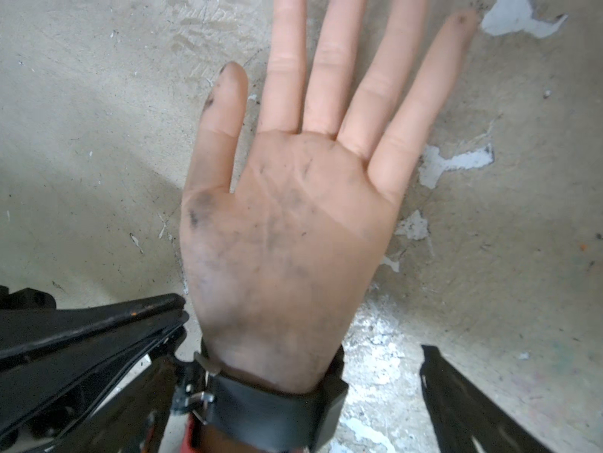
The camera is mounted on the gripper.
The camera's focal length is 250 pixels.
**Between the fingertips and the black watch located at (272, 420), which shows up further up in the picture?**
the fingertips

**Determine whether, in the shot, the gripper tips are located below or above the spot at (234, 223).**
below

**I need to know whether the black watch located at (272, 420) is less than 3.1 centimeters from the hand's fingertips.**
yes

